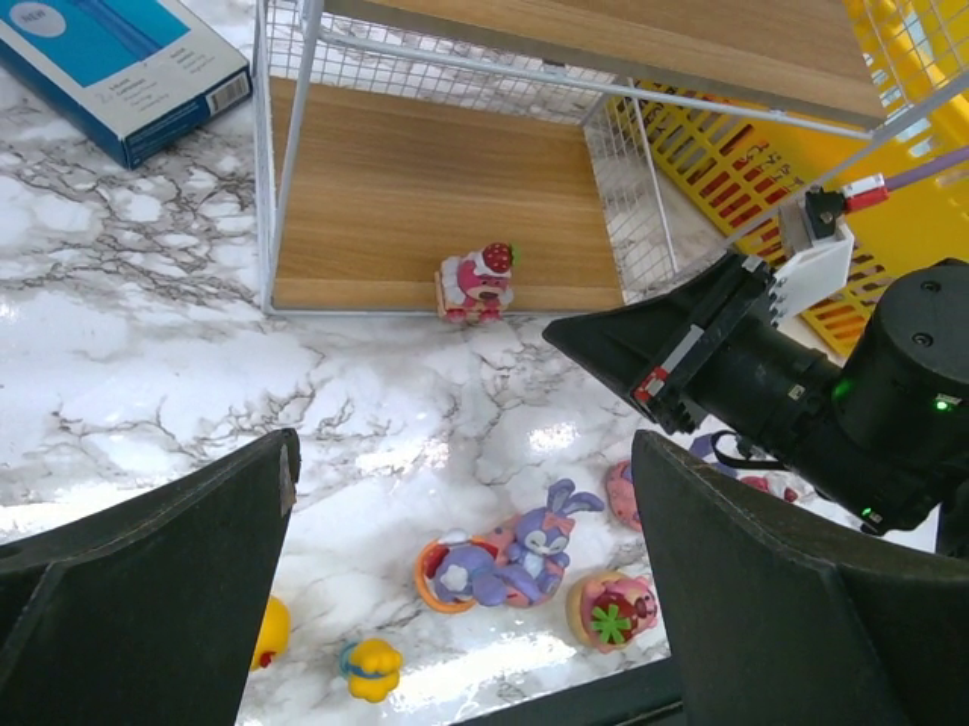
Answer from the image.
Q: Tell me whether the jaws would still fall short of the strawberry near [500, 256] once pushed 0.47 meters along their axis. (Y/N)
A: N
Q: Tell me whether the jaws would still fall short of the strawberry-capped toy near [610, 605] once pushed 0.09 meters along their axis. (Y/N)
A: N
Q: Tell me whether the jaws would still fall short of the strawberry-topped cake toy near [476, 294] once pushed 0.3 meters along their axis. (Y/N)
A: N
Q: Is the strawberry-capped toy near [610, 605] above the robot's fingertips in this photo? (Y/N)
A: N
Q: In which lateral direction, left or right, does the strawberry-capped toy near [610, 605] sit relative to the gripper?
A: right
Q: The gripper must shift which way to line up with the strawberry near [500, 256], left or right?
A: right
